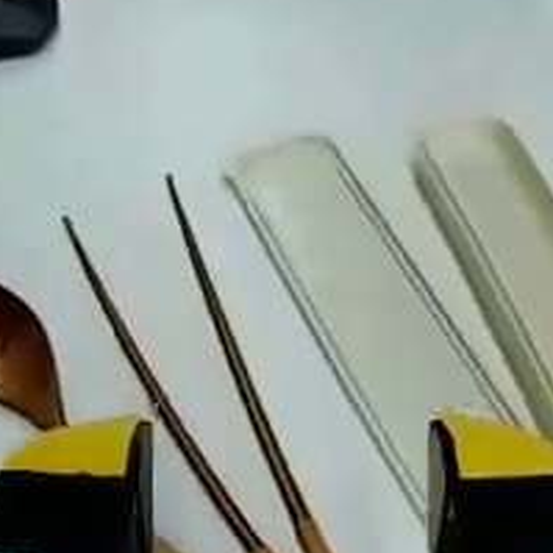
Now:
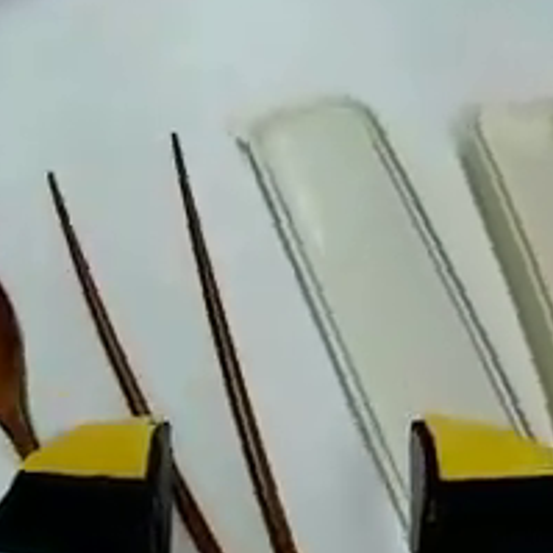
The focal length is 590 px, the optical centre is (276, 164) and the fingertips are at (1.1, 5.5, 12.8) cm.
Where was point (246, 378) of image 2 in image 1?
[250, 374]
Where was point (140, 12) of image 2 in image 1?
[126, 76]
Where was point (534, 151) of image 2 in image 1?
[478, 165]
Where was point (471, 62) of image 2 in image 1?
[418, 94]
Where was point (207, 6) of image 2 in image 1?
[184, 68]
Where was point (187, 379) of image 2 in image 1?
[199, 380]
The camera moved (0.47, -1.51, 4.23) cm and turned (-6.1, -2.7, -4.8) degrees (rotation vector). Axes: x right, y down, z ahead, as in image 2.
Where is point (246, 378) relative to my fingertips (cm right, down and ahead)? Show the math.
Match in image 1: (250, 374)
Lens distortion: small
Corrected for the turn = (250, 374) rotated by (6.1, 2.7, 4.8) degrees = (264, 304)
Shift in y = 304 - 378 = -74 px
Pixels from centre = 304 - 164 = 140 px
Depth = (focal length · move down - pixels from centre · move ahead) / shift = (590 · (-1.51) - 140 · 4.23) / (-74) = (-890.9 - 592.2) / (-74) = -1483.1 / (-74) = 20.0 cm
Right of the camera ≈ -1.1 cm
Down from the camera ≈ 7.6 cm
From the fingertips = (right, down, depth) - fingertips = (-1.1, 7.6, 20.0) - (1.1, 5.5, 12.8) = (-2.2, 2.1, 7.2) cm
If I closed now, would that point be between the fingertips? no
